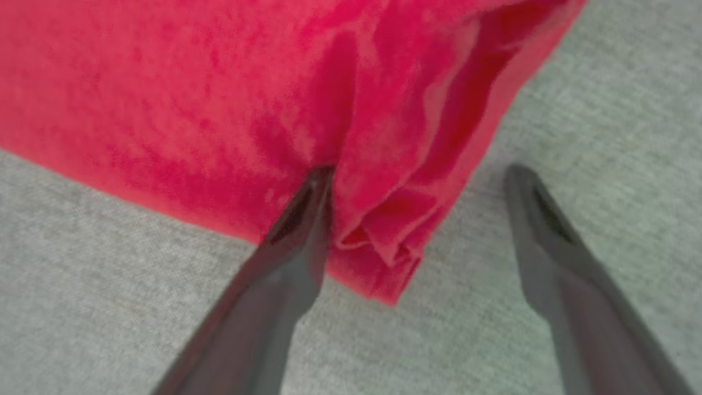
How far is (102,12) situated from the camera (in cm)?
8.8

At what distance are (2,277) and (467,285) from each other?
4.59 inches

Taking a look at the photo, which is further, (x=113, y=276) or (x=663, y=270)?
(x=113, y=276)

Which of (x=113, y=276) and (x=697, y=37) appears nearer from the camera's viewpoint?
(x=697, y=37)

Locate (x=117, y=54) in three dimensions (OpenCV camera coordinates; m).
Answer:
(-0.045, -0.028, 0.091)

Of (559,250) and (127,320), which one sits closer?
(559,250)

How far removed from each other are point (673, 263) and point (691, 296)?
0.035ft

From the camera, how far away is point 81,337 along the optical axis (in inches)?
5.13

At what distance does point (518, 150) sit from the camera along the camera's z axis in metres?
0.09

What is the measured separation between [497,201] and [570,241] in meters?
0.02

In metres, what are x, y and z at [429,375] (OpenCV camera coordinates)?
(0.020, 0.045, 0.116)

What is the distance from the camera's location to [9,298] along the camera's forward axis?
128 millimetres

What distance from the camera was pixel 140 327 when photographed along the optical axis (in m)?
0.12

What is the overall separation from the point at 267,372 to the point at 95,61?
0.07 metres

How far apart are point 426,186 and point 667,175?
0.05 metres

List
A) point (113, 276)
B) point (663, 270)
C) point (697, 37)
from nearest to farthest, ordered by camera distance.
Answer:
1. point (697, 37)
2. point (663, 270)
3. point (113, 276)

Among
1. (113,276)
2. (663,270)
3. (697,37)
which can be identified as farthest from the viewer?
(113,276)

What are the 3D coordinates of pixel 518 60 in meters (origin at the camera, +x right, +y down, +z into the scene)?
(0.030, -0.025, 0.076)

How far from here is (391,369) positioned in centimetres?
11.7

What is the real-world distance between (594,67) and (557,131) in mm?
14

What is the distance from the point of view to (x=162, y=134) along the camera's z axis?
98mm

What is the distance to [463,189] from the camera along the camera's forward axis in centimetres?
9.2

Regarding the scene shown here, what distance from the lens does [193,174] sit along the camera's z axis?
101 mm
